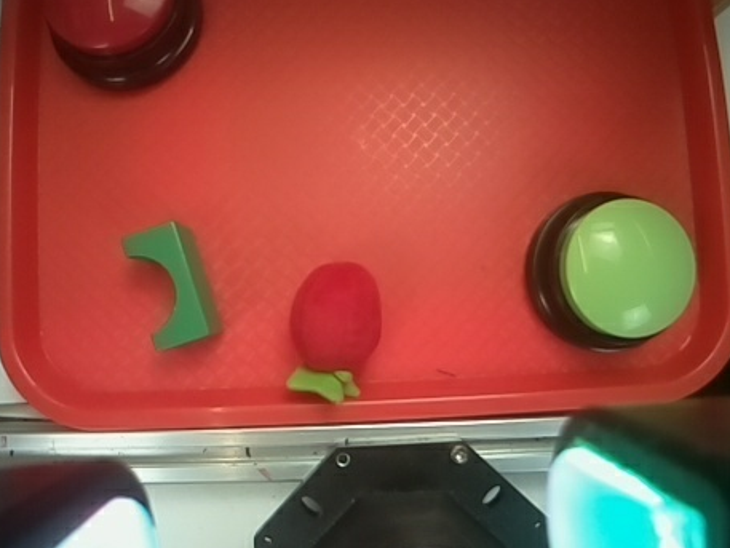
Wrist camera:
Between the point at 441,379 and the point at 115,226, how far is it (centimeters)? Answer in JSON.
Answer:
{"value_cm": 19.7}
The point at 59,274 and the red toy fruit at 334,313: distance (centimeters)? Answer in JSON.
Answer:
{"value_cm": 15.8}
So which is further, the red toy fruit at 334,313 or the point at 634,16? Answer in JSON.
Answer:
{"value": "point at 634,16"}
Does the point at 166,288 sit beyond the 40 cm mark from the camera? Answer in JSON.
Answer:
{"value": false}
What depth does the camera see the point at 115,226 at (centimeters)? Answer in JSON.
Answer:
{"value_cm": 28.5}
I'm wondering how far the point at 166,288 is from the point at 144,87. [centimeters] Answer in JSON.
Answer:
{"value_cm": 11.4}
